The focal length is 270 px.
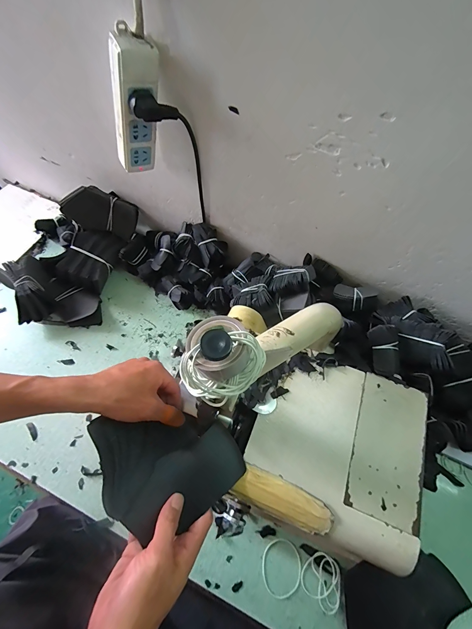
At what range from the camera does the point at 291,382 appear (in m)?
0.399

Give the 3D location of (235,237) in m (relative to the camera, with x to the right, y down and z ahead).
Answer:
(0.000, -0.166, 0.582)

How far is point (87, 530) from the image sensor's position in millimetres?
422

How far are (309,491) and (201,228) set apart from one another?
484mm

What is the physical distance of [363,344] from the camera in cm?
42.8

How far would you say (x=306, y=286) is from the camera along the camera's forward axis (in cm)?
46.4

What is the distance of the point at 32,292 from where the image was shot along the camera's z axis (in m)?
0.538

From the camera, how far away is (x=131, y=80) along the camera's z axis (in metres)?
0.340

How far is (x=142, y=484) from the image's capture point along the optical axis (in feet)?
0.994

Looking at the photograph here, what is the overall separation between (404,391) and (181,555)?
347 millimetres

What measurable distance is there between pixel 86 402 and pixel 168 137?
0.411 m

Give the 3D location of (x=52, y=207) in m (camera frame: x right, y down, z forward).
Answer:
(-0.494, -0.289, 0.733)

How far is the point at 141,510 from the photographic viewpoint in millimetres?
289

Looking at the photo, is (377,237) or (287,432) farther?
(377,237)

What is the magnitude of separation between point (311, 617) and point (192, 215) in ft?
2.276

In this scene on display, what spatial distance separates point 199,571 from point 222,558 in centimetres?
3.7

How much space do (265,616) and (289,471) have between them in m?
0.226

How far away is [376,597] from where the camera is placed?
376 mm

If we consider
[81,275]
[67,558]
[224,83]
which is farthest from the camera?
[81,275]

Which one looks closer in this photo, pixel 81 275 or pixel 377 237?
pixel 377 237

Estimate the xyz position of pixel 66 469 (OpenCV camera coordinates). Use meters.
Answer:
(-0.285, 0.262, 0.458)

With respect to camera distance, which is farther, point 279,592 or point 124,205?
point 124,205

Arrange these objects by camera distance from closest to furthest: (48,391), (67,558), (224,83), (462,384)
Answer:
(48,391) < (224,83) < (67,558) < (462,384)
